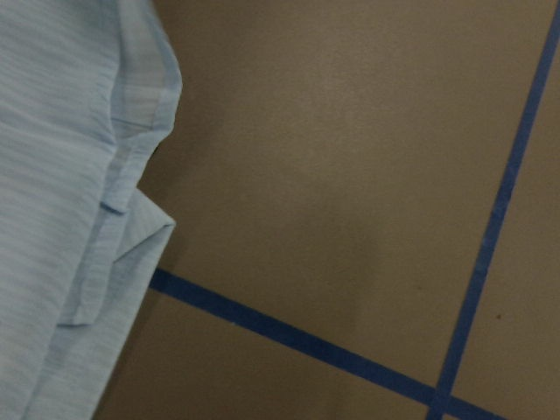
Prompt: Which of the spot at column 373, row 152 and the spot at column 545, row 17 is at the greater distance from the camera?
Response: spot at column 545, row 17

Prompt: Which of the spot at column 70, row 353 and the spot at column 525, row 391 is at the greater distance from the camera?
Response: spot at column 525, row 391

Prompt: Which of the spot at column 434, row 192 and the spot at column 217, row 231 is at the greater distance from the camera?
Response: spot at column 434, row 192

